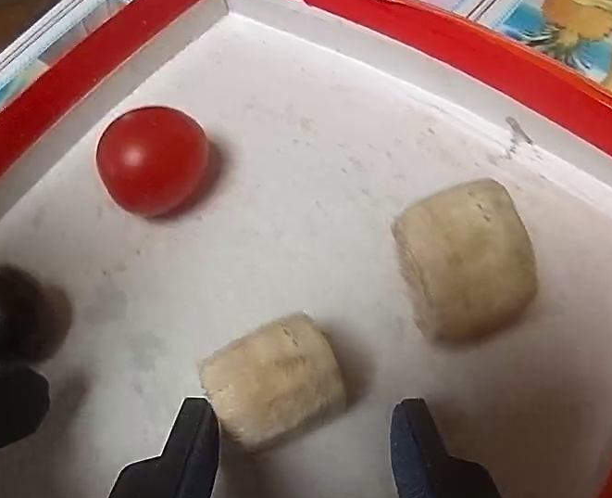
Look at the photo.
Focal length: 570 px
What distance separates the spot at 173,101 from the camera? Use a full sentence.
The spot at 173,101 sits 18.9 cm from the camera.
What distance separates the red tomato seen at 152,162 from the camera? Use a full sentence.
The red tomato seen at 152,162 sits 14.6 cm from the camera.
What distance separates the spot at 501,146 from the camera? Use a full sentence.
The spot at 501,146 sits 16.6 cm from the camera.
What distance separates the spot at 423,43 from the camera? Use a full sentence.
The spot at 423,43 sits 16.7 cm from the camera.
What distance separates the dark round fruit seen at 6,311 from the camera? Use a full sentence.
The dark round fruit seen at 6,311 sits 13.0 cm from the camera.
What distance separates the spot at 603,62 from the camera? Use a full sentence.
The spot at 603,62 sits 18.4 cm from the camera.
